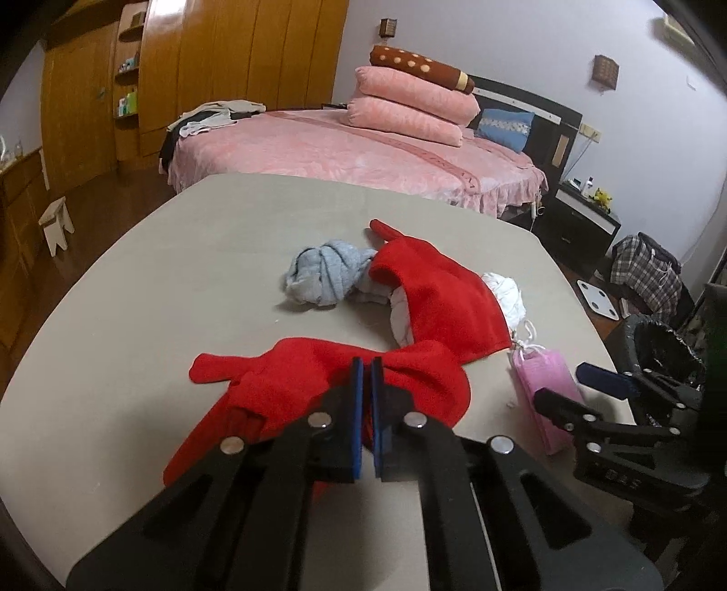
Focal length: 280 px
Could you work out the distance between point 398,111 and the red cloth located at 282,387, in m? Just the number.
1.372
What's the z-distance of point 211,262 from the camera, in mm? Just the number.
225
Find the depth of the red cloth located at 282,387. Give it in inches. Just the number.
4.8
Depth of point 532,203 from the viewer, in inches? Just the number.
54.5
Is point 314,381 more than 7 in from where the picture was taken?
No.
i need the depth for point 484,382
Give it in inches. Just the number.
6.9
